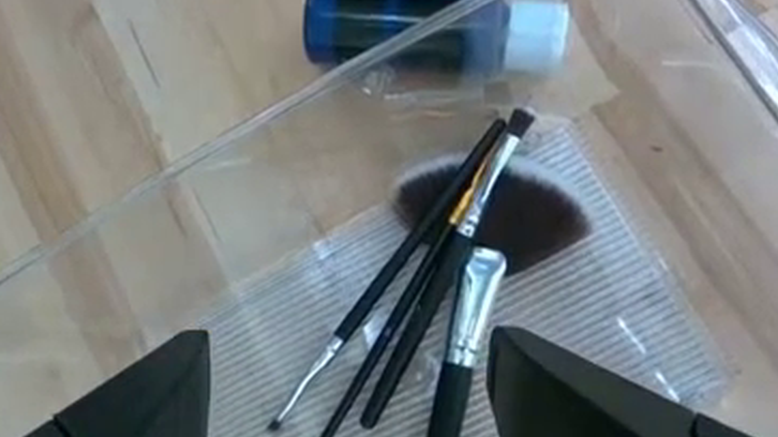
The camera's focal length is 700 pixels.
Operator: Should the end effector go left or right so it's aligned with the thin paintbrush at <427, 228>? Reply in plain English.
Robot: To bring the tool in line with the thin paintbrush at <427, 228>, nudge it right.
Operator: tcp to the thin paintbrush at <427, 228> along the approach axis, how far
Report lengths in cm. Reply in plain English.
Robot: In the gripper's forward direction, the gap from the tips to the thin paintbrush at <427, 228> measures 16.1 centimeters.
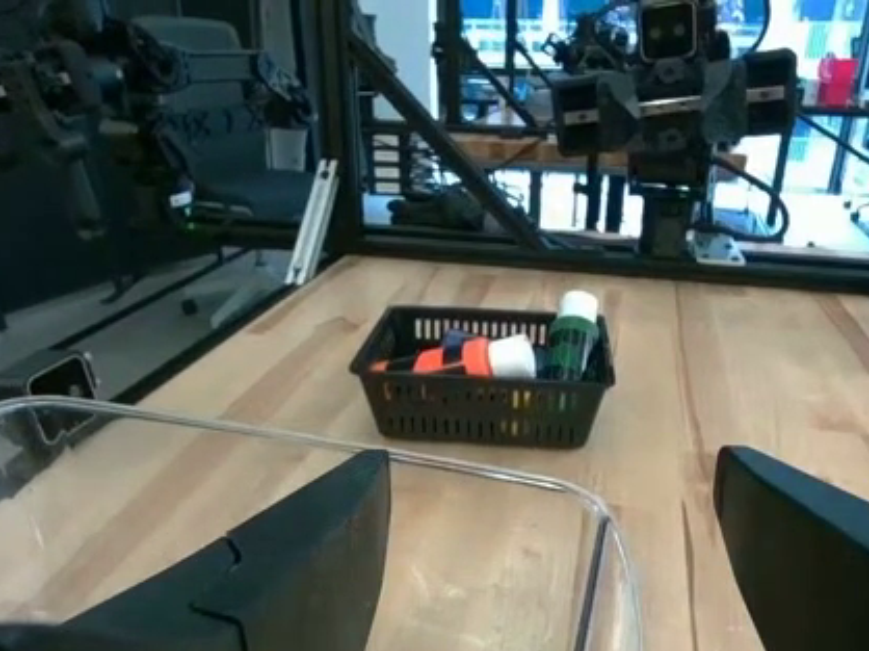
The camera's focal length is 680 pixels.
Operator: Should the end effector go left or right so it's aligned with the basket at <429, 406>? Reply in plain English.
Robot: To bring the tool in line with the basket at <429, 406>, nudge it left.
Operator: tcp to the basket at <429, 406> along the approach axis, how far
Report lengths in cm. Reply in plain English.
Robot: In the gripper's forward direction, the gap from the tips to the basket at <429, 406> measures 27.9 centimeters.
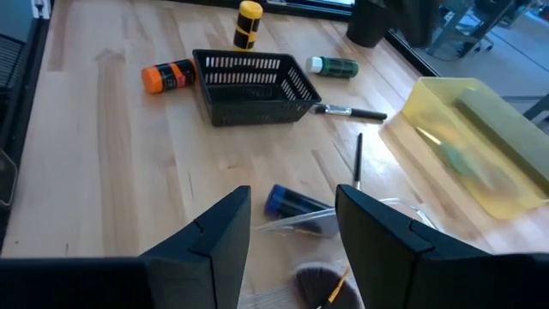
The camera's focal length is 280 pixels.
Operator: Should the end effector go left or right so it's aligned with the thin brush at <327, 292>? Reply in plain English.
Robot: To bring the tool in line with the thin brush at <327, 292>, nudge it right.
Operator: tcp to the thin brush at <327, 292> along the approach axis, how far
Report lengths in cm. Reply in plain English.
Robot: In the gripper's forward direction, the gap from the tips to the thin brush at <327, 292> measures 9.4 centimeters.
